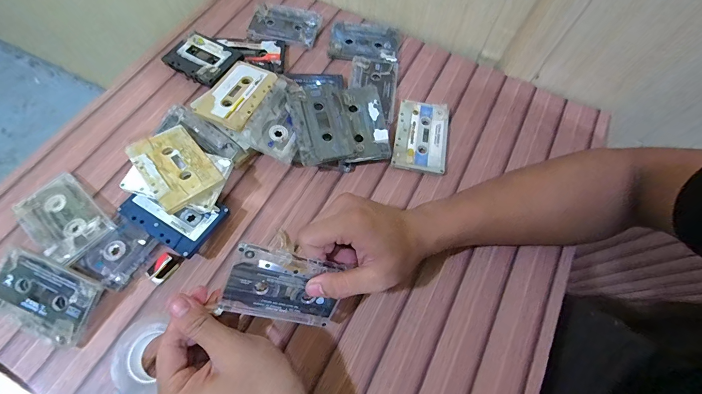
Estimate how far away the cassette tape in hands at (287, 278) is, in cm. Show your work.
Endpoints: (227, 280), (339, 302)
True size ≈ 9.7 cm
Apparent size = √((339 − 227)² + (302 − 280)²) = 114 px
Focal length ≈ 330 px
Depth = focal length × true size / apparent size = 330 × 9.7 / 114 = 28.1 cm
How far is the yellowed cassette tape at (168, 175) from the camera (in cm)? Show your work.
Endpoints: (143, 138), (196, 204)
True size ≈ 8.8 cm
Apparent size = √((196 − 143)² + (204 − 138)²) = 85 px
Depth = focal length × true size / apparent size = 330 × 8.8 / 85 = 34.2 cm
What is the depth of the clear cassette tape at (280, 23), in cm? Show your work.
Endpoints: (251, 20), (319, 31)
True size ≈ 10.2 cm
Apparent size = √((319 − 251)² + (31 − 20)²) = 69 px
Depth = focal length × true size / apparent size = 330 × 10.2 / 69 = 48.8 cm
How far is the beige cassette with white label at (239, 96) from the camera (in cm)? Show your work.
Endpoints: (253, 65), (212, 122)
True size ≈ 8.6 cm
Apparent size = √((253 − 212)² + (122 − 65)²) = 70 px
Depth = focal length × true size / apparent size = 330 × 8.6 / 70 = 40.5 cm
